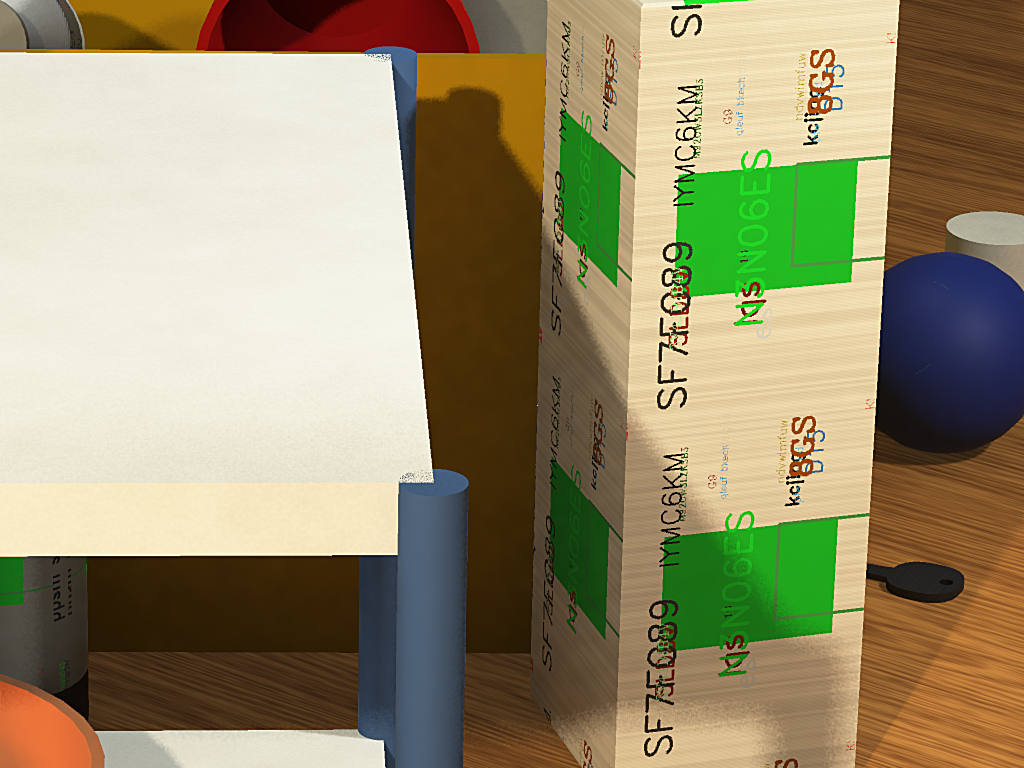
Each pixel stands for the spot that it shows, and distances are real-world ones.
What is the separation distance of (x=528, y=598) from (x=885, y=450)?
7.40 inches

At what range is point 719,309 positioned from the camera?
1.01 meters

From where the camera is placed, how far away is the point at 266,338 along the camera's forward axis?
81.7cm

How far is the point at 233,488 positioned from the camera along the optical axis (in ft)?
2.46

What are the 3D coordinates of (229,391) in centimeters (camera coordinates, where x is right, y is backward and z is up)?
(-5.4, -79.0, -0.1)

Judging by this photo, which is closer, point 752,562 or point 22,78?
point 22,78

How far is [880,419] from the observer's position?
1261mm

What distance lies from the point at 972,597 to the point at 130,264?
0.40 meters

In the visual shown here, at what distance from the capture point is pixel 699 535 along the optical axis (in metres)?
1.03

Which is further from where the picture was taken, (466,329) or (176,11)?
(176,11)

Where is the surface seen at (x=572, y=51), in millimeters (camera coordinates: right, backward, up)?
(15, -1025, 82)

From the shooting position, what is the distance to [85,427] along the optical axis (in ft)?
2.53

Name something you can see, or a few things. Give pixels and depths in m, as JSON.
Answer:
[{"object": "ball", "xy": [949, 353], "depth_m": 1.241}]

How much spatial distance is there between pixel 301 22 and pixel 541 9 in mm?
72

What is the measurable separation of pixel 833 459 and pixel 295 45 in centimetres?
27.2

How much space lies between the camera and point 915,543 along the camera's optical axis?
121.3cm

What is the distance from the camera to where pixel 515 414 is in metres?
1.11

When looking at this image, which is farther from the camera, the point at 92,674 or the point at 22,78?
the point at 92,674
